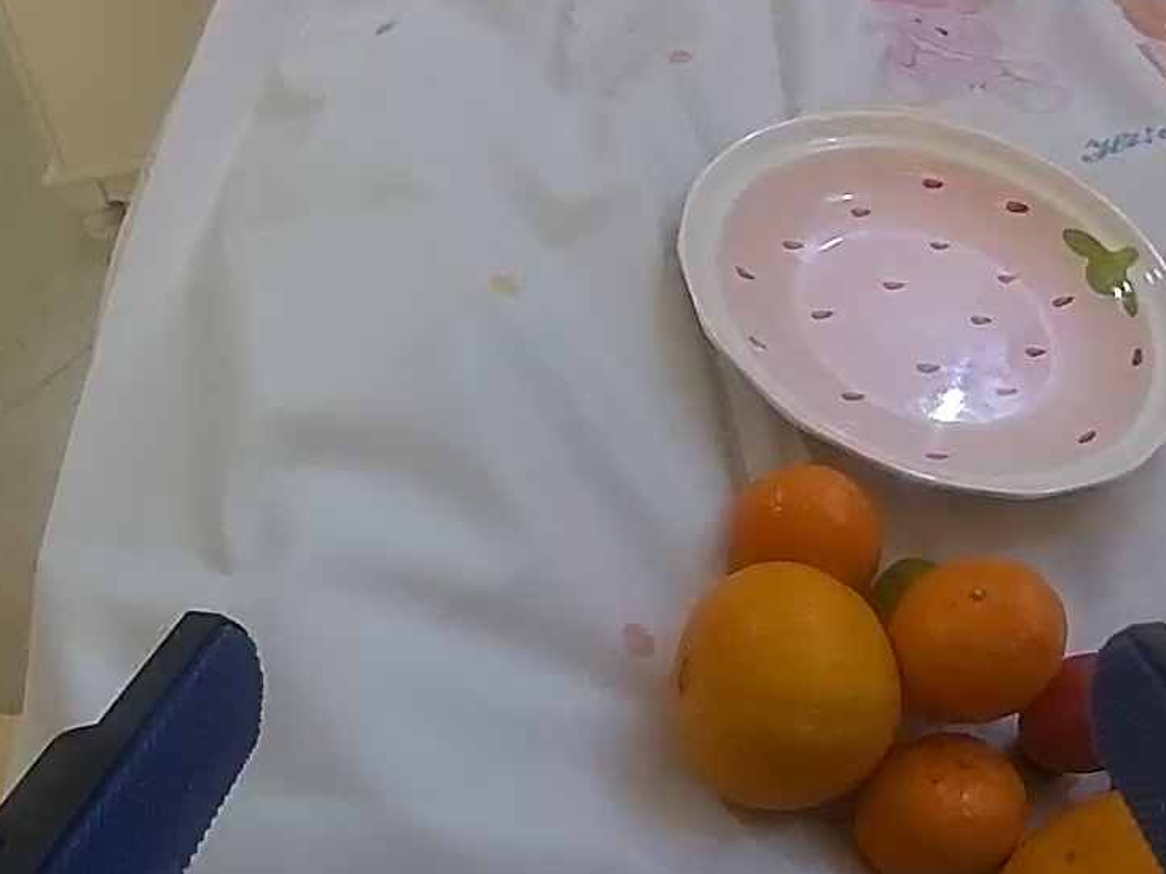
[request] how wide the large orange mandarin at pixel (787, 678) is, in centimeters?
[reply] roughly 5.4 cm
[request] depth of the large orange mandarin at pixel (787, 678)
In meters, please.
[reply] I'd estimate 0.213 m.
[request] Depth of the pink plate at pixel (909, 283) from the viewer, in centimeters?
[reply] 38.0 cm or so.
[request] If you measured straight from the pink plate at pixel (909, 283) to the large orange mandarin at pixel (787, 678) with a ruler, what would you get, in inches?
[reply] Looks like 8.1 in.
